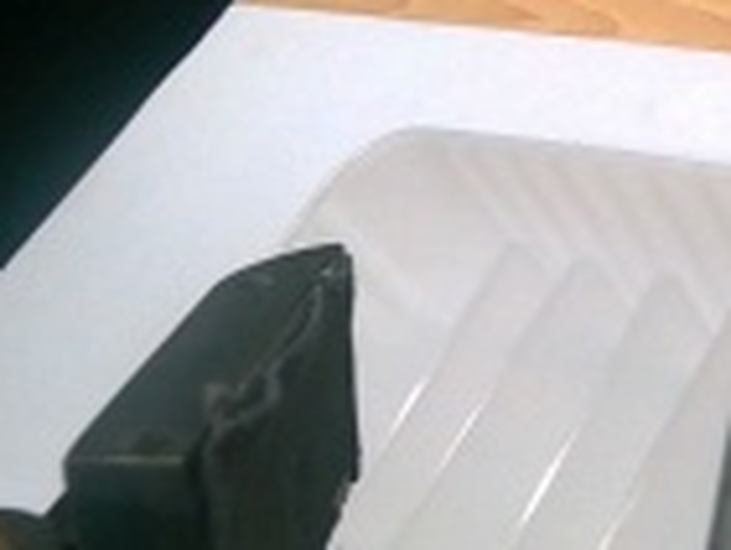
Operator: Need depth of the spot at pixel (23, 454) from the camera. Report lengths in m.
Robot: 0.484 metres
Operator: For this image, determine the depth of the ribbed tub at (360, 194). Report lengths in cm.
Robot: 31.3 centimetres
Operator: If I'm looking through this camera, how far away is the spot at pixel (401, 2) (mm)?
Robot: 557 millimetres
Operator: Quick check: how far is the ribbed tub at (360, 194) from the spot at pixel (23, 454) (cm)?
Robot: 23.5 centimetres
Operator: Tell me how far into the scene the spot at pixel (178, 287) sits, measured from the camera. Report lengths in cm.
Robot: 49.3 centimetres
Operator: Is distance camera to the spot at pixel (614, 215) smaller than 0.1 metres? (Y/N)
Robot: N
